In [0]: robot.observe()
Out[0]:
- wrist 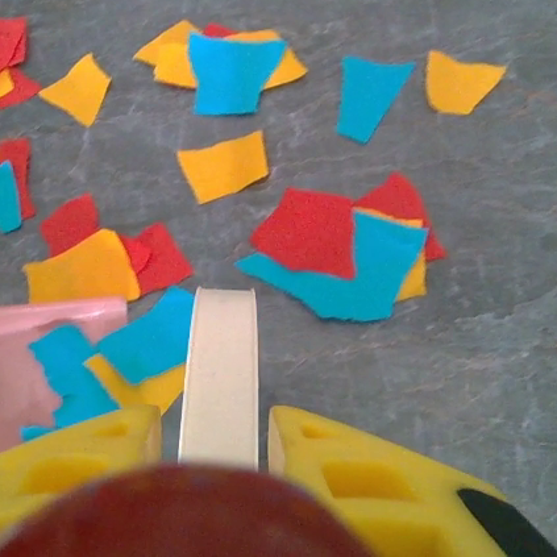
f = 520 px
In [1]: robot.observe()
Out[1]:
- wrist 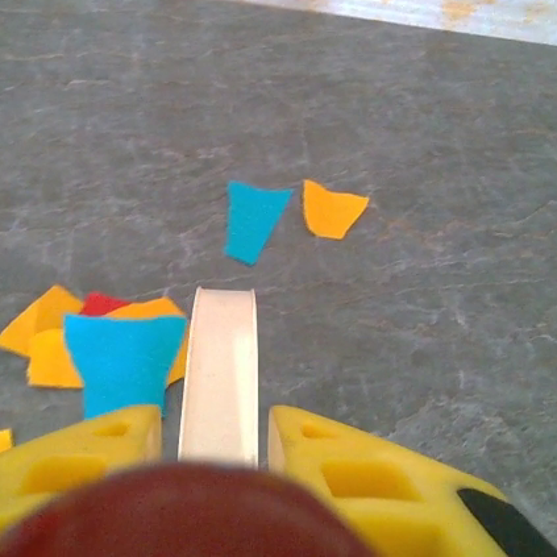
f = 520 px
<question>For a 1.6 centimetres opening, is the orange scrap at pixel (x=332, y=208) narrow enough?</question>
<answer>No</answer>
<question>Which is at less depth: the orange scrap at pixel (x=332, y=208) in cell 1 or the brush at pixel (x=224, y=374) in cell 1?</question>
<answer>The brush</answer>
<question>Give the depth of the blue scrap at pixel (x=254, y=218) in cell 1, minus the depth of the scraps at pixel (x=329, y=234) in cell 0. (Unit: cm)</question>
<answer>6.2 centimetres</answer>
